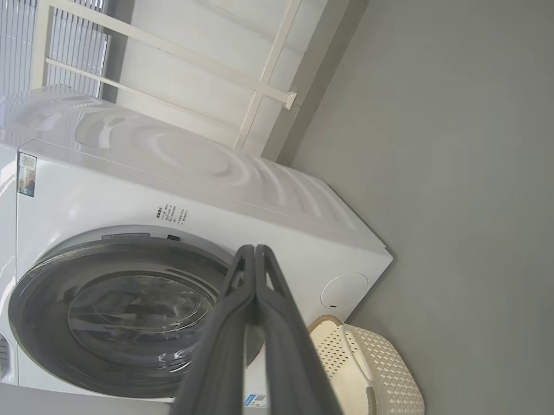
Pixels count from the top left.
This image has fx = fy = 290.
[request] I'm trying to figure out how much farther back the spot at pixel x=362, y=257 is than the spot at pixel x=220, y=263. Any idea? Reply in plain English.
[reply] The spot at pixel x=362, y=257 sits deeper in the scene than the spot at pixel x=220, y=263, by 10.8 cm.
[request] camera to the spot at pixel x=430, y=260 longer than camera to the spot at pixel x=12, y=49?
[reply] no
[request] From the camera, how far is the spot at pixel x=472, y=105? Reply in plain English.
[reply] The z-distance from the camera to the spot at pixel x=472, y=105 is 53.6 cm.
[request] Work out how far the spot at pixel x=551, y=101 is from the camera's viewpoint. Reply in plain English.
[reply] Relative to the camera, the spot at pixel x=551, y=101 sits at a depth of 42.1 cm.
[request] If I'm looking through this camera, how far away is the spot at pixel x=223, y=127? Reply in plain English.
[reply] The camera sees the spot at pixel x=223, y=127 at a depth of 117.8 cm.
[request] Kindly provide the distance between the spot at pixel x=472, y=105 and the spot at pixel x=220, y=263. Reply in plain English.
[reply] The vector from the spot at pixel x=472, y=105 to the spot at pixel x=220, y=263 has a length of 52.4 cm.
